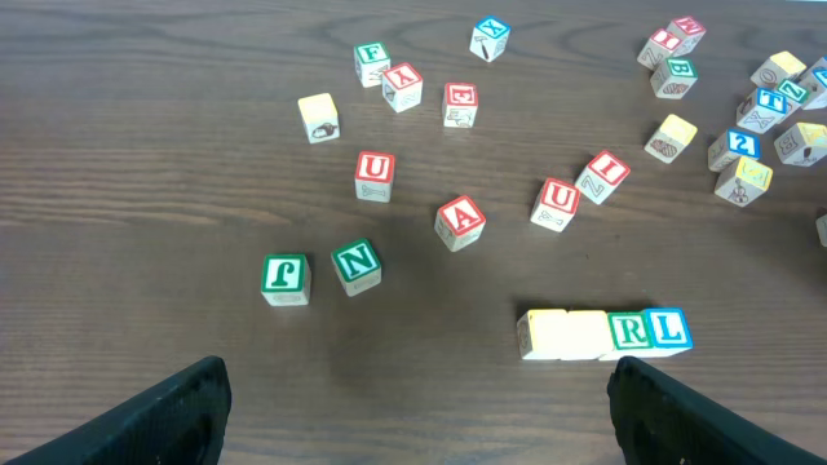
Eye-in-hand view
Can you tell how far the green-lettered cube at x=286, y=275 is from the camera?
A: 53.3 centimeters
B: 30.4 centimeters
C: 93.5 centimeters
B
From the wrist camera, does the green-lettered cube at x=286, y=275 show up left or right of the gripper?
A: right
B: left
B
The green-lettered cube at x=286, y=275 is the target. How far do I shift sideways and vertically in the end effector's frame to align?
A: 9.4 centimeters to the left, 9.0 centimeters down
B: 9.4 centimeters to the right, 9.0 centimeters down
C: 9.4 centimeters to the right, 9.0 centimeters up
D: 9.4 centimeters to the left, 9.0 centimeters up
A
